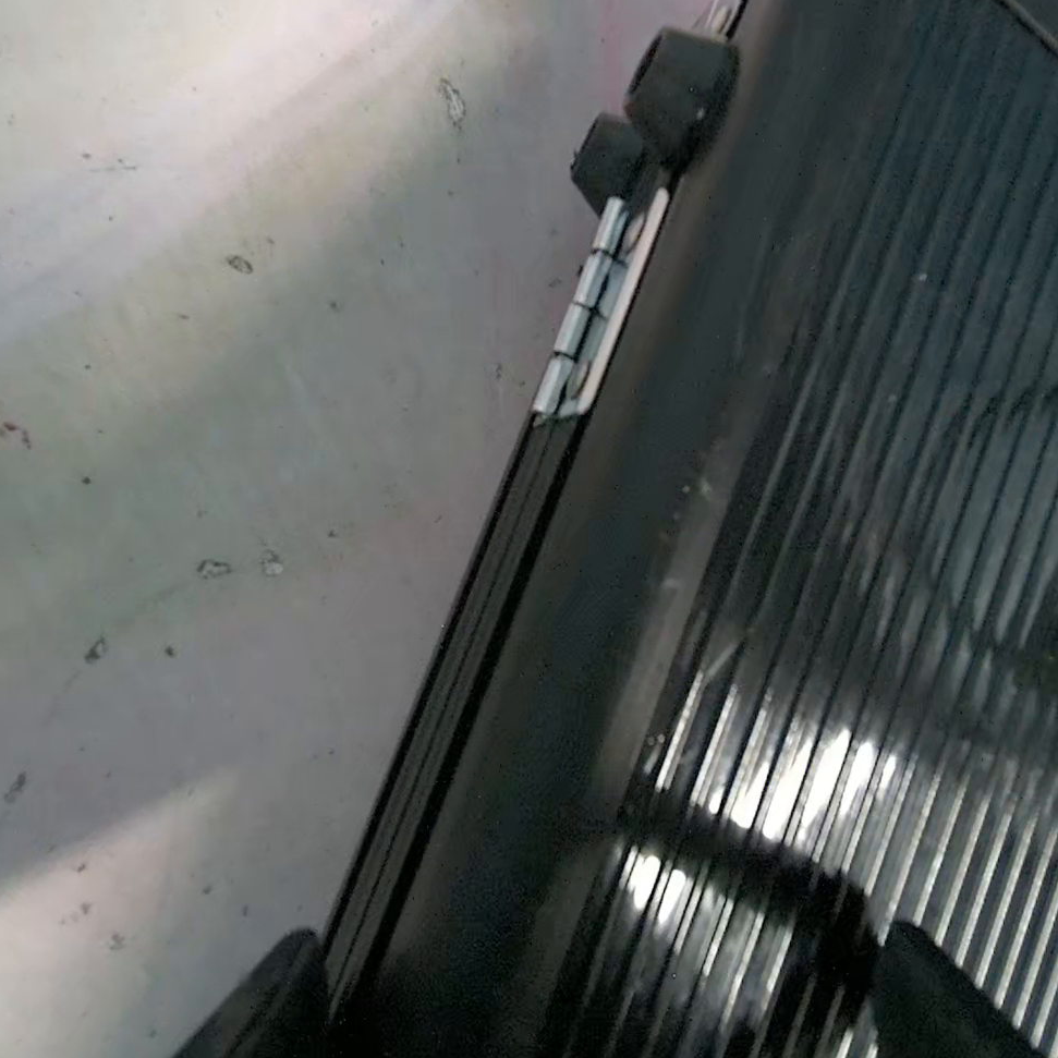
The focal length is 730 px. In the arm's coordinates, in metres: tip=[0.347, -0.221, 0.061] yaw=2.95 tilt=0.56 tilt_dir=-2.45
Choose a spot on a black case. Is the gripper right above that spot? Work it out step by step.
Black case: pixel (777, 785)
Spot straight below the gripper: (611, 908)
Gap right in the picture ≈ 0.016 m
Gap up in the picture ≈ 0.018 m
Picture right, in the arm's axes = (cos(yaw), sin(yaw)) = (cos(2.95), sin(2.95)) = (-0.982, 0.190)
Picture up, in the arm's axes = (-sin(yaw), cos(yaw)) = (-0.190, -0.982)
Move = gap right × picture right + gap up × picture up = 0.016 × (-0.982, 0.190) + 0.018 × (-0.190, -0.982) = (-0.019, -0.015) m
Goal = tip + move = (0.347, -0.221) + (-0.019, -0.015) = (0.328, -0.236) m
Distance to move = √((-0.019)² + (-0.015)²) = 0.024 m
Lined up (within 0.02 m)? 0.024 ≥ 0.02, so no
